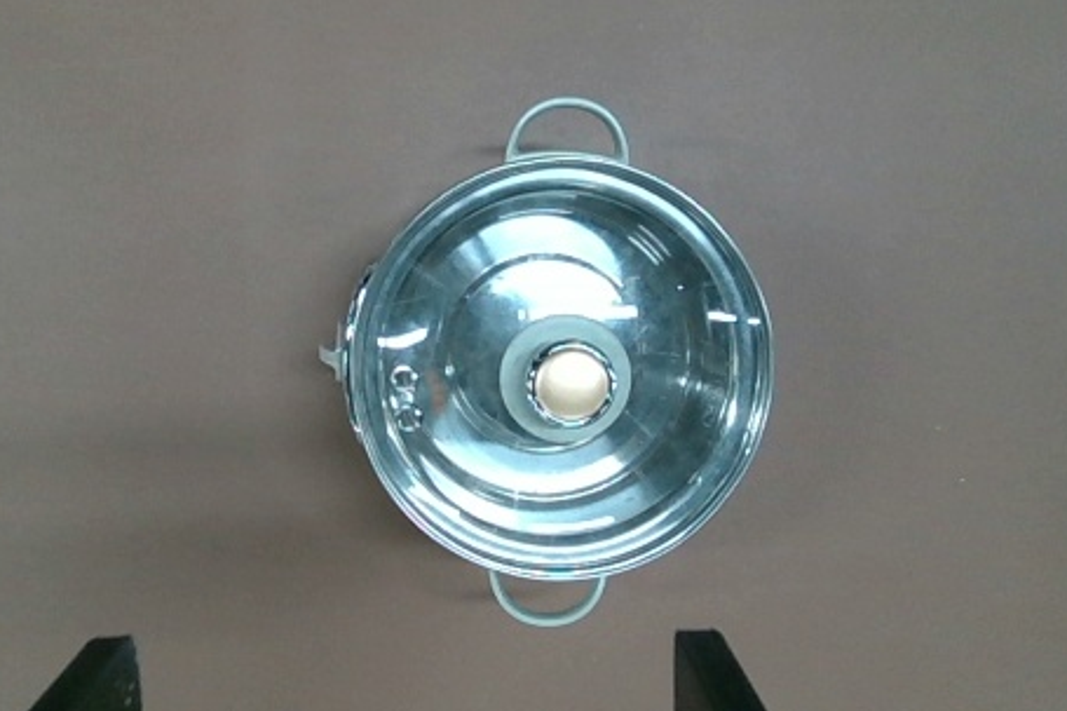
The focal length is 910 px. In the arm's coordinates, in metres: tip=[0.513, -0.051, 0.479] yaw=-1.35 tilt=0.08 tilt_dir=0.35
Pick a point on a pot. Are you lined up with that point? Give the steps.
Pot: at (571, 383)
Going straight down, the gripper lands at: (451, 384)
Gap right in the picture ~ 0.064 m
Gap up in the picture ~ 0.012 m
Picture right, in the arm's axes = (cos(yaw), sin(yaw)) = (cos(-1.35), sin(-1.35)) = (0.219, -0.976)
Picture up, in the arm's axes = (-sin(yaw), cos(yaw)) = (0.976, 0.219)
Move = gap right * picture right + gap up * picture up = 0.064 * (0.219, -0.976) + 0.012 * (0.976, 0.219) = (0.026, -0.060) m
Goal = tip + move = (0.513, -0.051) + (0.026, -0.060) = (0.539, -0.111) m
Distance to move = sqrt(0.026**2 + (-0.060)**2) = 0.065 m
Lined up (within 0.02 m)? 0.065 >= 0.02, so no
